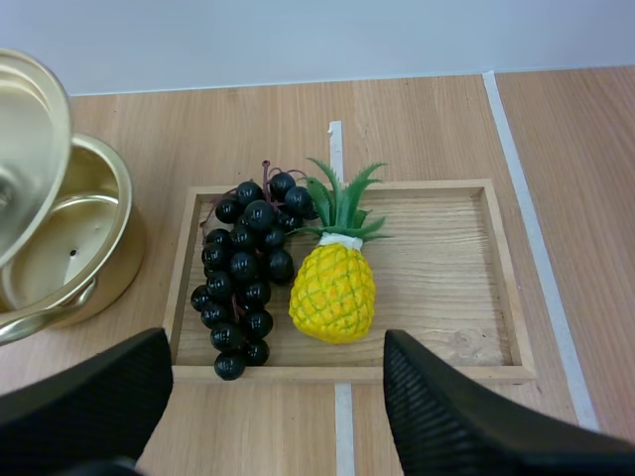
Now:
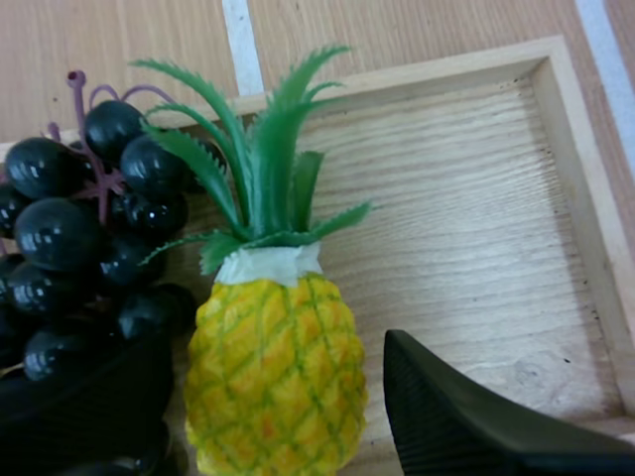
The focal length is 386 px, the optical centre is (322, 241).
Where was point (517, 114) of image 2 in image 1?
[470, 212]
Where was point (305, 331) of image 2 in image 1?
[352, 265]
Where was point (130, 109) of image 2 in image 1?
[290, 177]
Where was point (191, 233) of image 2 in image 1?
[296, 242]
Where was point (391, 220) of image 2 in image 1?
[398, 251]
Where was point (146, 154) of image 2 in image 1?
[297, 192]
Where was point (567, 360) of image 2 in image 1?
[484, 335]
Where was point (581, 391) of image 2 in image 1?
[490, 353]
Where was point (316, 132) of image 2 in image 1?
[366, 205]
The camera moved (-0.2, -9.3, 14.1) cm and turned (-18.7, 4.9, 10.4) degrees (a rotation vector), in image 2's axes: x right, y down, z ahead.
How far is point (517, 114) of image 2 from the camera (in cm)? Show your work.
Same point in image 1: (470, 212)
Lens distortion: small
Corrected for the turn = (470, 212) rotated by (18.7, -4.9, -10.4) degrees = (425, 55)
Disparity in x = 425 − 517 = -92 px
Pixels from centre = 425 − 322 = 103 px
Depth = (focal length × move right − pixels from centre × move ahead) / disparity = (386 × (-0.2) − 103 × 14.1) / (-92) = (-77.2 − 1452.3) / (-92) = -1529.5 / (-92) = 16.6 cm
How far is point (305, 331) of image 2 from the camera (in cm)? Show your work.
Same point in image 1: (352, 265)
Lens distortion: small
Corrected for the turn = (352, 265) rotated by (18.7, -4.9, -10.4) degrees = (311, 134)
Disparity in y = 134 − 331 = -197 px
Pixels from centre = 134 − 241 = -107 px
Depth = (focal length × move down − pixels from centre × move ahead) / disparity = (386 × (-9.3) − (-107) × 14.1) / (-197) = (-3589.8 − (-1508.7)) / (-197) = -2081.1 / (-197) = 10.6 cm
